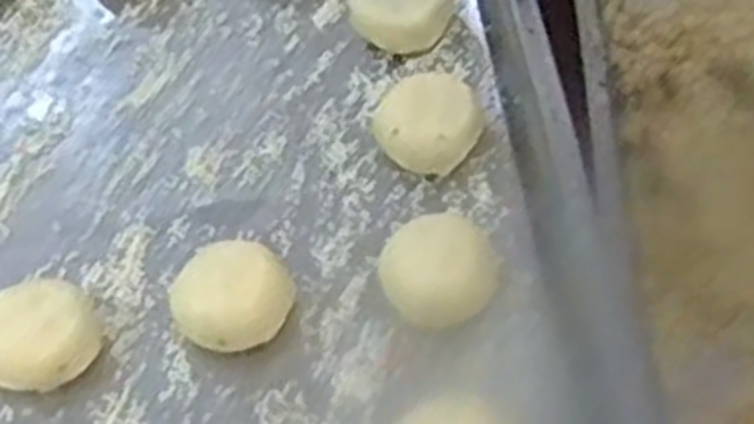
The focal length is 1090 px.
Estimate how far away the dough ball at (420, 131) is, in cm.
53.6
